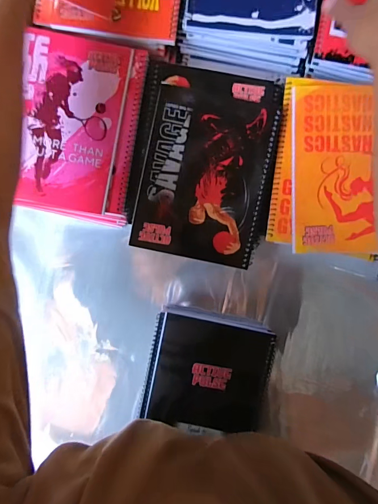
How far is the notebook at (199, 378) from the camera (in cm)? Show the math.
Endpoints: (222, 315), (196, 434)
Real size: about 16.1 cm
Size in pixels = sqrt((222 - 196)^2 + (434 - 315)^2) = 122 px
Focal length: about 330 px
Depth = focal length * real size / size in pixels = 330 * 16.1 / 122 = 43.5 cm
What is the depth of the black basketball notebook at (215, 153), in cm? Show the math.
Endpoints: (217, 71), (183, 256)
Real size: about 22.6 cm
Size in pixels = sqrt((217 - 183)^2 + (256 - 71)^2) = 188 px
Depth = focal length * real size / size in pixels = 330 * 22.6 / 188 = 39.7 cm
